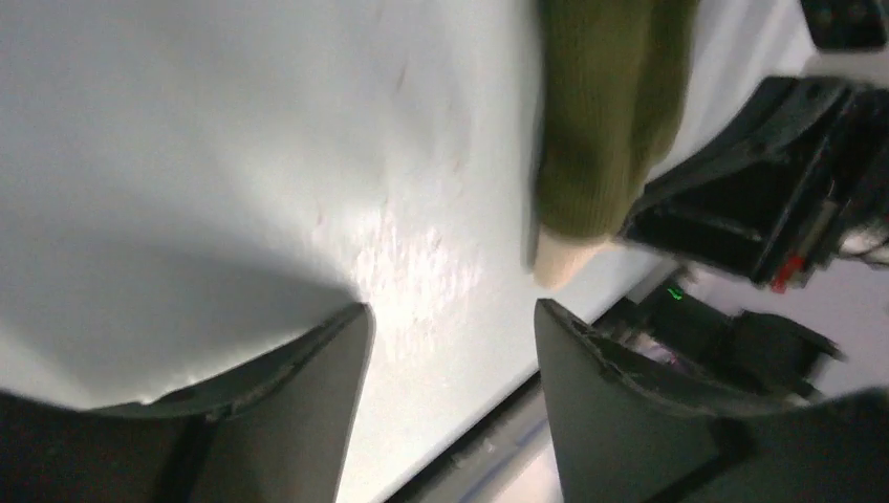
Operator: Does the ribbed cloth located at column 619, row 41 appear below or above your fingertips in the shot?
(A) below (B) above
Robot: (B) above
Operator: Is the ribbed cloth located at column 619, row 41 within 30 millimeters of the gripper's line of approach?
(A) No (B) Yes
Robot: (A) No
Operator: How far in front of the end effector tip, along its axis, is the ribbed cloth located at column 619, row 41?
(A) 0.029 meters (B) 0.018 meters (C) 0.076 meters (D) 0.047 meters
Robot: (C) 0.076 meters
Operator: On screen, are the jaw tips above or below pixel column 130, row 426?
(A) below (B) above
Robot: (B) above
